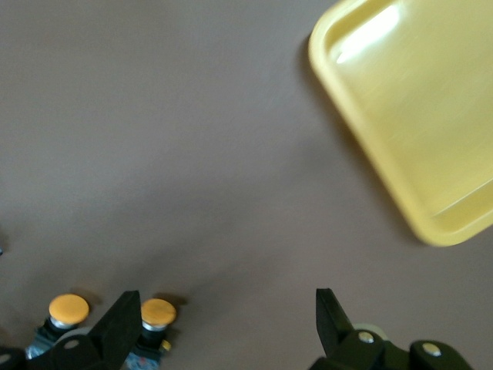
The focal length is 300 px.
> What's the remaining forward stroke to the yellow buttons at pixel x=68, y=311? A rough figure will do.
14 cm
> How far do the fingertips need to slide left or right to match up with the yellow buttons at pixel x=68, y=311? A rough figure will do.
left by 18 cm
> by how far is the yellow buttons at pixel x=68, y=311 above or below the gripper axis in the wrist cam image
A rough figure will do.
down by 9 cm
